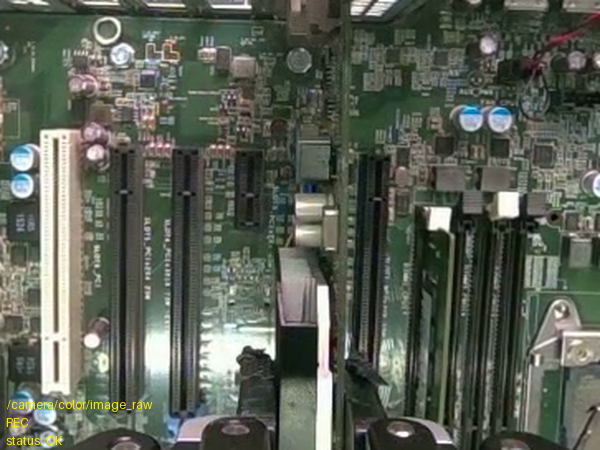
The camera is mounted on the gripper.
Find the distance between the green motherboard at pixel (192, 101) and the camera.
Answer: 21.2 cm
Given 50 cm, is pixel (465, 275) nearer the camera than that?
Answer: yes
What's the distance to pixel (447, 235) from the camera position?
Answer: 20.4 cm
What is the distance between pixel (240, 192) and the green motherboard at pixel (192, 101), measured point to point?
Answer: 3.4 cm
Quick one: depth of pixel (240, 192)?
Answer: 21.5 cm
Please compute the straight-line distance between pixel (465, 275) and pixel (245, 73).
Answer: 10.0 cm
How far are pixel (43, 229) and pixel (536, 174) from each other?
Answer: 16.4 cm
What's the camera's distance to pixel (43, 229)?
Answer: 20.6 cm
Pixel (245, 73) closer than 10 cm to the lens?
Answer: no
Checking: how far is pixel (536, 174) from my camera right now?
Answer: 22.1 cm
